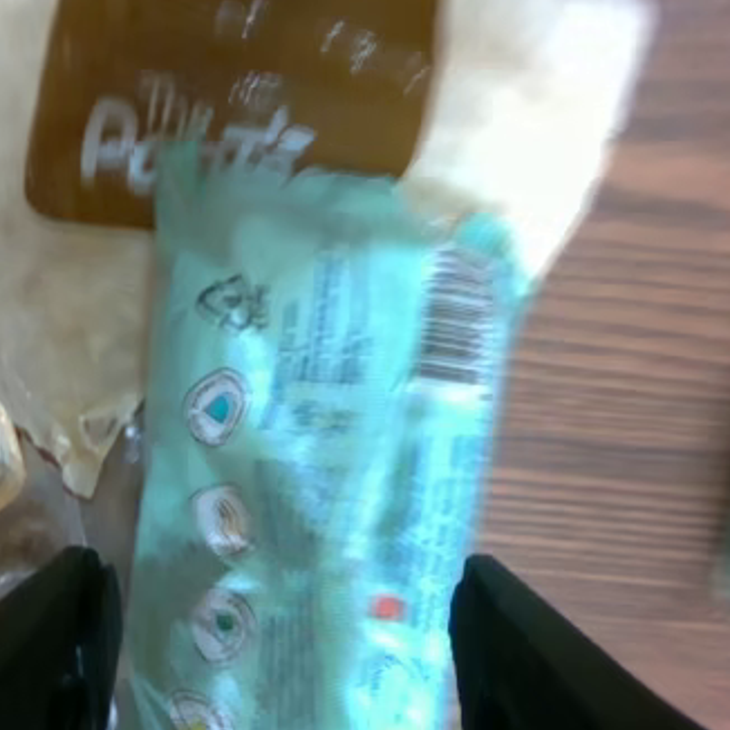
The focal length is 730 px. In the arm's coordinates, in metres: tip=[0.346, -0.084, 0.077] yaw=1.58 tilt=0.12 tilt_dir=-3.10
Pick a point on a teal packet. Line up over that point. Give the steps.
Teal packet: at (339, 305)
Spot straight below the gripper: (274, 488)
Error right in the picture ≈ 0.010 m
Error up in the picture ≈ 0.029 m
Picture right, in the arm's axes = (cos(yaw), sin(yaw)) = (cos(1.58), sin(1.58)) = (-0.009, 1.000)
Picture up, in the arm's axes = (-sin(yaw), cos(yaw)) = (-1.000, -0.009)
Move = error right · picture right + error up · picture up = 0.010 · (-0.009, 1.000) + 0.029 · (-1.000, -0.009) = (-0.029, 0.010) m
Target = tip + move = (0.346, -0.084) + (-0.029, 0.010) = (0.317, -0.074) m
Distance to move = √((-0.029)² + 0.010²) = 0.031 m
Lined up to begin with (within 0.02 m)? 0.031 ≥ 0.02, so no
